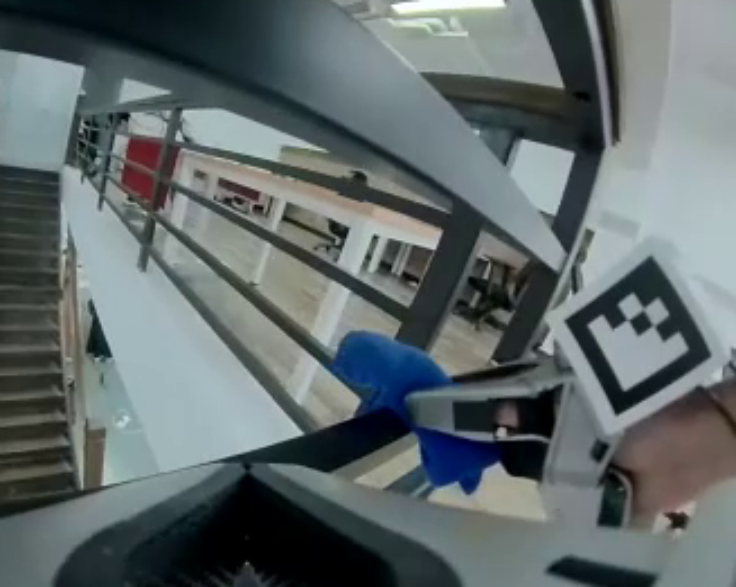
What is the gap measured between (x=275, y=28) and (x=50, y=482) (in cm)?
401.2

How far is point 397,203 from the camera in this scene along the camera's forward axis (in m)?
0.66

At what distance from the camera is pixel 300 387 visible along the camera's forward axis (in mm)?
1158

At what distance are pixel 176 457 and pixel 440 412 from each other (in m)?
1.06

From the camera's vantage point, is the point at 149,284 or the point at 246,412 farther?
the point at 149,284

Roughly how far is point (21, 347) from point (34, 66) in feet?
18.04

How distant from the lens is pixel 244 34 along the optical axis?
148 millimetres

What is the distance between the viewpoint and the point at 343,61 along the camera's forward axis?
169mm

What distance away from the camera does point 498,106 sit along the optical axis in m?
0.52

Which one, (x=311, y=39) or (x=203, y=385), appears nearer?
(x=311, y=39)

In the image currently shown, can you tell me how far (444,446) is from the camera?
0.848ft

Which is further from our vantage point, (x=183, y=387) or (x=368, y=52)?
(x=183, y=387)

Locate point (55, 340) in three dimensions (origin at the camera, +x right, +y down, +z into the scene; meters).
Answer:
(-3.393, 0.561, 2.668)

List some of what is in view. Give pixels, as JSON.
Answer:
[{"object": "red panel", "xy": [151, 165]}]

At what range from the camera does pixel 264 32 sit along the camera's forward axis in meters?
0.15

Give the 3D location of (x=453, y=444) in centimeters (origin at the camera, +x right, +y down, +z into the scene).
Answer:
(6.9, 11.2, 25.7)

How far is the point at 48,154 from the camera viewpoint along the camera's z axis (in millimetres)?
4225

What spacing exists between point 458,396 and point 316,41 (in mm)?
241
